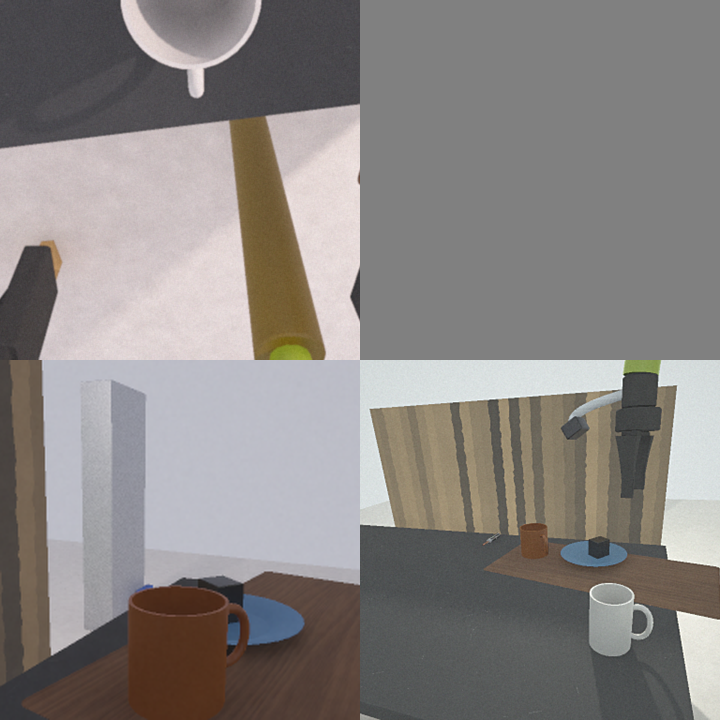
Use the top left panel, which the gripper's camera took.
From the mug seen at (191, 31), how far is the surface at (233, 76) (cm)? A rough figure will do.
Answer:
7
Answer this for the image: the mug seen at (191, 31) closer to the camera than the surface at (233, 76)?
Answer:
Yes
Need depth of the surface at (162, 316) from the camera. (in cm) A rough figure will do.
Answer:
183
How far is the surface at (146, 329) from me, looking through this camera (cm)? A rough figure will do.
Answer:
188
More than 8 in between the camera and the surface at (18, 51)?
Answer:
Yes
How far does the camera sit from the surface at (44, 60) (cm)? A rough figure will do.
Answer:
41
